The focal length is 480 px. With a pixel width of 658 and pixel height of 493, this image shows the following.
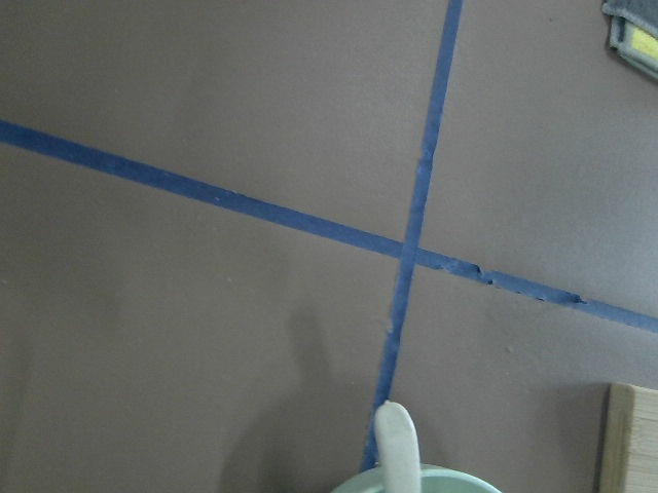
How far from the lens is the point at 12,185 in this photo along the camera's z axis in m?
0.22

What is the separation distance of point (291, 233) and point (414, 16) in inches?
6.22

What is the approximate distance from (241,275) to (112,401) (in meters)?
0.09

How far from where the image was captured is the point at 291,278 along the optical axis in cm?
26.1

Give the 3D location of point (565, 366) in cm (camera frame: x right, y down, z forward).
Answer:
(15.5, 7.7, 31.4)

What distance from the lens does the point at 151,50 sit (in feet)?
0.81

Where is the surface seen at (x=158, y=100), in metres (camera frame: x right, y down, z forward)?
(-0.087, -0.077, 0.245)

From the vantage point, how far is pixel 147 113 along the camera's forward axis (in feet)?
0.80

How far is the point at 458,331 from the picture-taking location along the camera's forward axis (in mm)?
291

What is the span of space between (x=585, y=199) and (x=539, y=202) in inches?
1.57

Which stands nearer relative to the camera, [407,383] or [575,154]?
[407,383]

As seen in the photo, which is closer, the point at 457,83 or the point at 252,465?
the point at 252,465

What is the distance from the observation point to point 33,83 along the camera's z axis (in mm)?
227

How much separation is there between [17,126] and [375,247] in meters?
0.19

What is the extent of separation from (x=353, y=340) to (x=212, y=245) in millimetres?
94

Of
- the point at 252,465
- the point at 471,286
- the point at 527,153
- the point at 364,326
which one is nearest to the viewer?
the point at 252,465

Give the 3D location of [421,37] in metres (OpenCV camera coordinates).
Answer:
(0.057, -0.131, 0.296)

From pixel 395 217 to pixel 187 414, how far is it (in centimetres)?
15.6

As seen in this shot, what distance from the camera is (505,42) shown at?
1.037ft

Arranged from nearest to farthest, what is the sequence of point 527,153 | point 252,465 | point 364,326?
point 252,465, point 364,326, point 527,153

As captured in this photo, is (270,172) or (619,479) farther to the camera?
(619,479)

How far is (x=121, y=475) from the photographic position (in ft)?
0.75

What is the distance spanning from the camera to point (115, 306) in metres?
0.23
